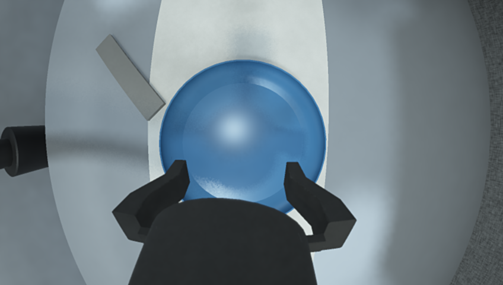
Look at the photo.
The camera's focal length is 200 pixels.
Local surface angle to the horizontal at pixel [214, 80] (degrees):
29
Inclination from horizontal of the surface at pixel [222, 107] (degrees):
0
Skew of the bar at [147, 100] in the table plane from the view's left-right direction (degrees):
48
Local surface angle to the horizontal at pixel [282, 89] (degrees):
26
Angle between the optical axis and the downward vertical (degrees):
8
